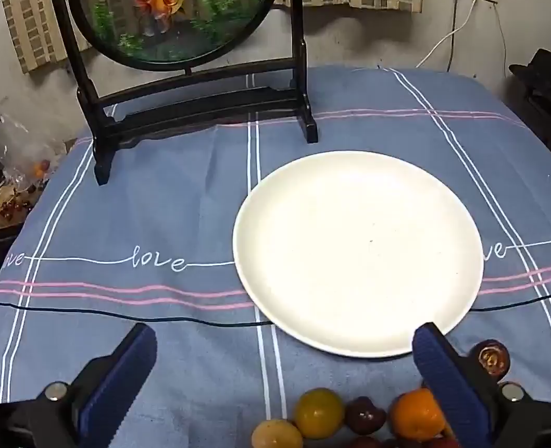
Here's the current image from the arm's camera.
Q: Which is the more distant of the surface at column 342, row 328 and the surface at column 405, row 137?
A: The surface at column 405, row 137
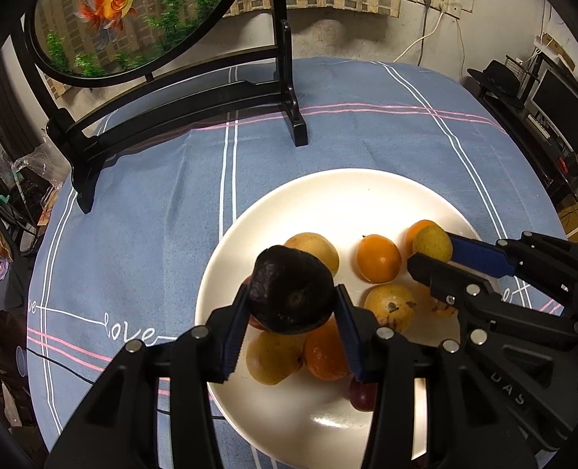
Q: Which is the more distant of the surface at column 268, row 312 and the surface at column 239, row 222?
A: The surface at column 239, row 222
